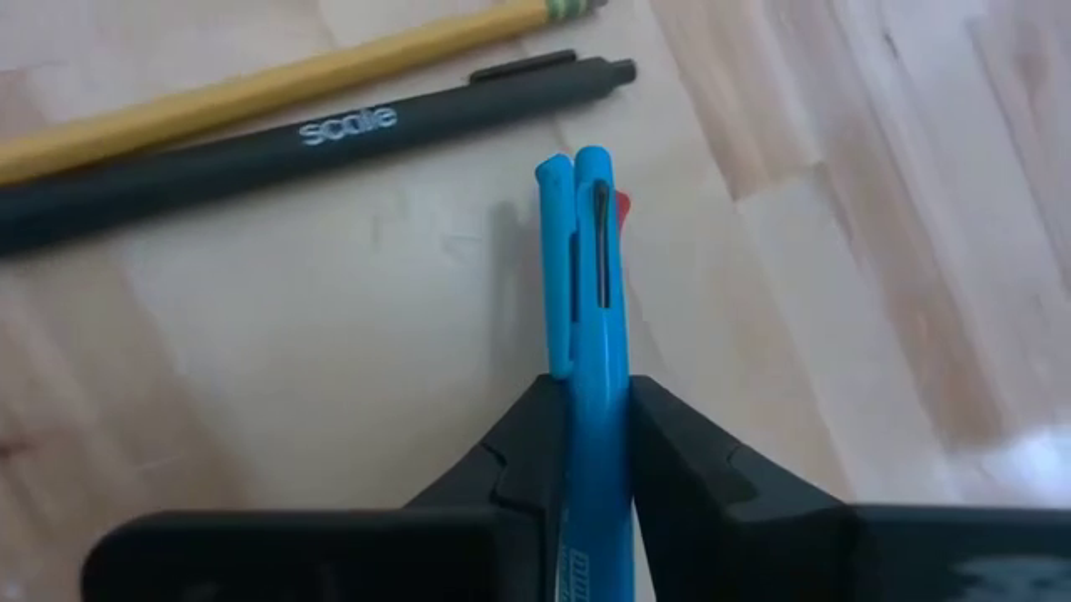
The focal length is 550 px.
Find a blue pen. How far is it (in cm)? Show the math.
Pixel: (583, 286)
Opposite edges: (553, 376), (628, 372)
Size in pixels = √((628 - 553)² + (376 - 372)²) = 75 px
Physical size ≈ 1.4 cm
Depth = focal length × physical size / size in pixels = 550 × 1.4 / 75 = 10.3 cm
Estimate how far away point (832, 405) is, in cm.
15.9
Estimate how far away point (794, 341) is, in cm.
15.6
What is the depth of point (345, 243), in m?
0.109
